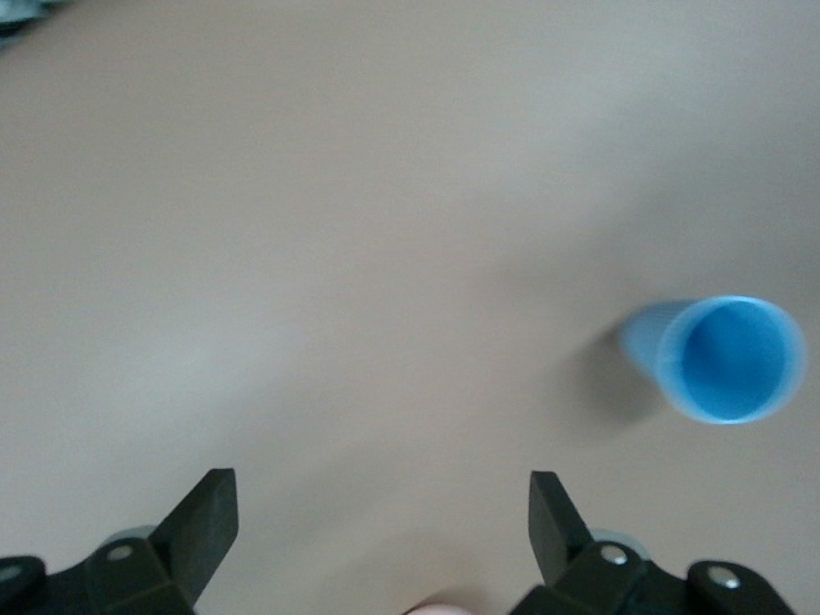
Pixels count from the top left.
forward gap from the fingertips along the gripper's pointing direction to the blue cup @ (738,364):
18.5 cm
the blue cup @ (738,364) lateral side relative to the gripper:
right
